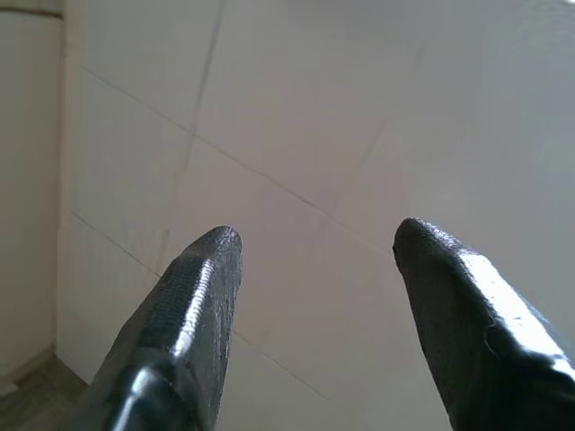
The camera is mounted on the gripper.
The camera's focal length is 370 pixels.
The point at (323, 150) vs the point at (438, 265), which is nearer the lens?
The point at (438, 265).

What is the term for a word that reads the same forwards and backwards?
A palindrome

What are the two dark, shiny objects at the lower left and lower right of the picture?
They are the fingers of the gripper.

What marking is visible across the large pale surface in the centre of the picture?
Thin, straight grey lines

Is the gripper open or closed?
It is open.

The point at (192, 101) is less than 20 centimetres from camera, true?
Nope.

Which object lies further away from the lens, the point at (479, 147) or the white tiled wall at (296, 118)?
The white tiled wall at (296, 118).

